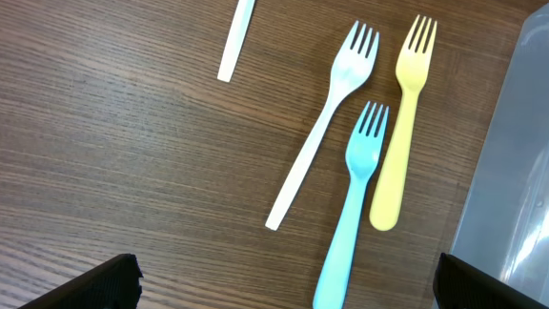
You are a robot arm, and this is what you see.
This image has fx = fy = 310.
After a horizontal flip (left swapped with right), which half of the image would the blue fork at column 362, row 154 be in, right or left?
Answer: left
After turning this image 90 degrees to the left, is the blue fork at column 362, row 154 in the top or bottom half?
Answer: top
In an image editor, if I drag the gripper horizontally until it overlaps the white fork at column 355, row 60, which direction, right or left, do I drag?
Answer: right
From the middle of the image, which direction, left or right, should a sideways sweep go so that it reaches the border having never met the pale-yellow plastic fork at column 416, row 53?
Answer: left
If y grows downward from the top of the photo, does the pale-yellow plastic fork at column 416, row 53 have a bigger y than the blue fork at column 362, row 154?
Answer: no
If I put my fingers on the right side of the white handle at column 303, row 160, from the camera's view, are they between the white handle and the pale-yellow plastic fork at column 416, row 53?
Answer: yes
